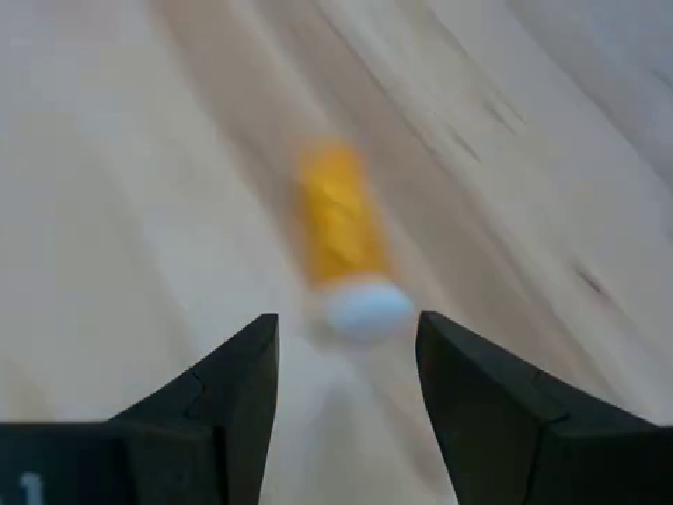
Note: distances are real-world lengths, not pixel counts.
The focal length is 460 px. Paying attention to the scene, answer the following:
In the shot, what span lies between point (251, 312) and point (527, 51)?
7.78 inches

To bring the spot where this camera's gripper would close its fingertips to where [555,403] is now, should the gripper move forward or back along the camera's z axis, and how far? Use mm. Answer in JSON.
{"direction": "back", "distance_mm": 45}

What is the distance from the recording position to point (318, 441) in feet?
0.449

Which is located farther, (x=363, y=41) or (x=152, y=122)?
(x=363, y=41)

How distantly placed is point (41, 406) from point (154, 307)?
0.042 metres

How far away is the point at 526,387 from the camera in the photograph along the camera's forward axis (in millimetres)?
69

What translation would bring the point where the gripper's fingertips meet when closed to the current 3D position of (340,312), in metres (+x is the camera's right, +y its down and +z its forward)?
(-0.002, 0.001, 0.037)

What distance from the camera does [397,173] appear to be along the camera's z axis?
18.6cm

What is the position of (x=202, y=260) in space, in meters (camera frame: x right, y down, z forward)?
(-0.046, 0.003, 0.152)

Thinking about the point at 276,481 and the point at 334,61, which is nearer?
the point at 276,481

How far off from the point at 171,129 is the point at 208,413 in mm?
139

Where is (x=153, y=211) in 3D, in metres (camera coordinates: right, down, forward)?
(-0.065, -0.015, 0.155)

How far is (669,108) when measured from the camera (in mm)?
243

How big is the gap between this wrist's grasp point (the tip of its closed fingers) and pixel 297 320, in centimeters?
4.4

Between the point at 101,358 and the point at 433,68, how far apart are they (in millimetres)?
188

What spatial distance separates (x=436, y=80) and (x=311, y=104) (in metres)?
0.064

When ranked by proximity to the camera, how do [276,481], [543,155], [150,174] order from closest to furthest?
[276,481]
[150,174]
[543,155]

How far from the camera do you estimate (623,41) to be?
260 millimetres

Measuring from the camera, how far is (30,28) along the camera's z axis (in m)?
0.175

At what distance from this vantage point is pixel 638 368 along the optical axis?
174 millimetres

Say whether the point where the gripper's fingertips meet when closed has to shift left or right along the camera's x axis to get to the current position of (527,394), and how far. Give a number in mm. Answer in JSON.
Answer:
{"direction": "right", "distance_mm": 25}

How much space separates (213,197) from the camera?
0.533 feet

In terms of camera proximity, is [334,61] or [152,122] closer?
[152,122]

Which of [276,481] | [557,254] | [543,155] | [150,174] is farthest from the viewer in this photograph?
[543,155]

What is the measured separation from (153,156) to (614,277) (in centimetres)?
18.8

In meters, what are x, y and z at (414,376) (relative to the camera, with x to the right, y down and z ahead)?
(0.026, 0.041, 0.152)

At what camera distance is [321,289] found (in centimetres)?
15.6
